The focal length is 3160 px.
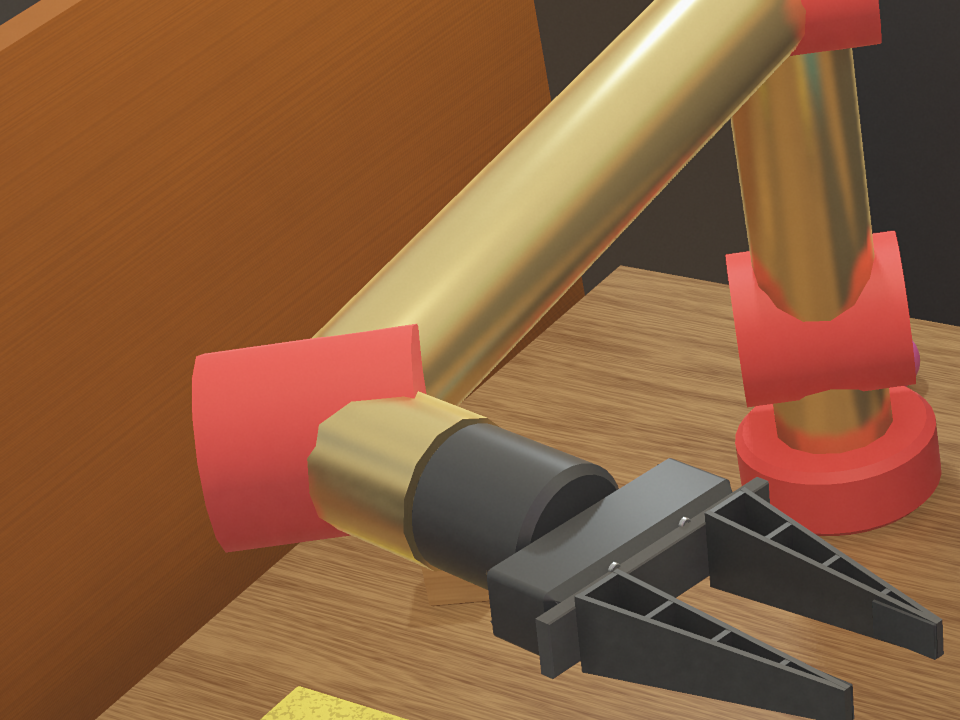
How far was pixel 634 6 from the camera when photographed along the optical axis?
13.150 feet

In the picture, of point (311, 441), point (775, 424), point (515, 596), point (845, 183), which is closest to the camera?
point (515, 596)

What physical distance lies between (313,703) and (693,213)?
2.172m

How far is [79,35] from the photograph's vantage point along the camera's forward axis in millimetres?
1403

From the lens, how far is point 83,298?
1.434 meters

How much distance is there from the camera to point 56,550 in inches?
56.99

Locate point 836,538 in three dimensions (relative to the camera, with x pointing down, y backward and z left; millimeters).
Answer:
(82, -1458, -164)

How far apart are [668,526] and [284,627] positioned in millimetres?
478

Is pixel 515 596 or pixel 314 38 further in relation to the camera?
pixel 314 38

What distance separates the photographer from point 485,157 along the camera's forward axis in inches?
65.71

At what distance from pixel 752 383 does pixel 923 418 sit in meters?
0.093

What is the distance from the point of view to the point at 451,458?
41.41 inches

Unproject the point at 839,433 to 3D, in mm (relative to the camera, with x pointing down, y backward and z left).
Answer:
(34, -1450, -165)

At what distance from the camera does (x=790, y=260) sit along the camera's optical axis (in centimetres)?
139.4

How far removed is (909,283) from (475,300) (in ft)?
2.576

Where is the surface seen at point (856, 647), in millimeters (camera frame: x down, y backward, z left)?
(126, -1382, -165)

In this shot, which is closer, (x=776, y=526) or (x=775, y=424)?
(x=776, y=526)

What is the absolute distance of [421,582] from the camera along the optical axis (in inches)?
58.45

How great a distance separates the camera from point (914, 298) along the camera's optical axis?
6.198 feet

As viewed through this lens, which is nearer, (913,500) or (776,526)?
(776,526)

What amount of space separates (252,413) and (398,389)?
0.051m

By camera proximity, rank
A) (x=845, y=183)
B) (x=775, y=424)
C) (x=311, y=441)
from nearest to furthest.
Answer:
(x=311, y=441), (x=845, y=183), (x=775, y=424)

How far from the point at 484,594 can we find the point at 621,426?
156 mm
